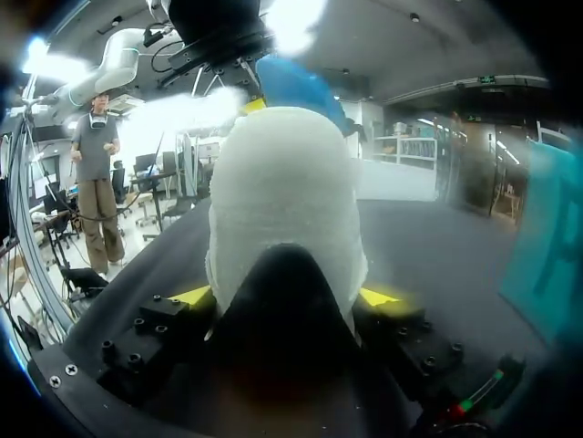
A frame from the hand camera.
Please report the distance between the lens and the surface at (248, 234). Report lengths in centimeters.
approx. 7.5 centimeters

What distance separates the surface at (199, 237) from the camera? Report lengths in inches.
approx. 9.5 inches

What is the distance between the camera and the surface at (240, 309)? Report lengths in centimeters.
approx. 6.5 centimeters

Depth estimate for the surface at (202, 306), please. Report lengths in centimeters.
approx. 8.4 centimeters

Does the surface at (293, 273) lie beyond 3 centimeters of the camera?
yes

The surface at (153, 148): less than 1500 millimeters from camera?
no

